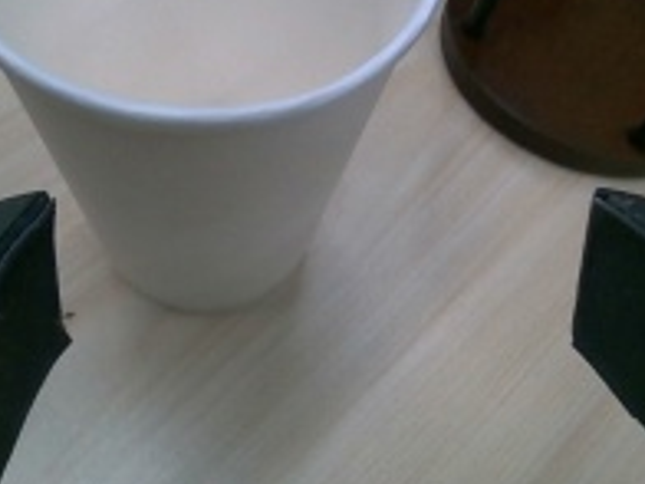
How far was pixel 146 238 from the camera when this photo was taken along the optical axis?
149mm

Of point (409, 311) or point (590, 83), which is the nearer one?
point (409, 311)

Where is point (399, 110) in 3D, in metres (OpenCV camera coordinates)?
(0.026, -0.045, 0.243)

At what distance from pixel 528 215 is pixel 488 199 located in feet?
0.042

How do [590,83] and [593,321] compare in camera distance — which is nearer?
[593,321]

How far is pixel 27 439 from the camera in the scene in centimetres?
17.9

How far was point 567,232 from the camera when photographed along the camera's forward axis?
0.229 meters

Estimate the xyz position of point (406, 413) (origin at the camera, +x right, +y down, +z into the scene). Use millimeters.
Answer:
(22, 45, 196)

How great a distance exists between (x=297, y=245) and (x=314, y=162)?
5.7 centimetres

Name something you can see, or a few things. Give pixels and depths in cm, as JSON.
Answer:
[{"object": "cup", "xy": [199, 41], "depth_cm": 18.0}]

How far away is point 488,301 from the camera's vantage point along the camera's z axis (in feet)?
0.702

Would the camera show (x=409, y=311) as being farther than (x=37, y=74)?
Yes

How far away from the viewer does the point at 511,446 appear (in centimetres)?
19.6

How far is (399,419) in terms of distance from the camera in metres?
0.195

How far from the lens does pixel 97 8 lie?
0.515ft

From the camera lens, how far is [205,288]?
0.178 m

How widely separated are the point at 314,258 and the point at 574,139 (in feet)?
0.299

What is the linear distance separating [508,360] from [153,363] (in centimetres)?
9.8
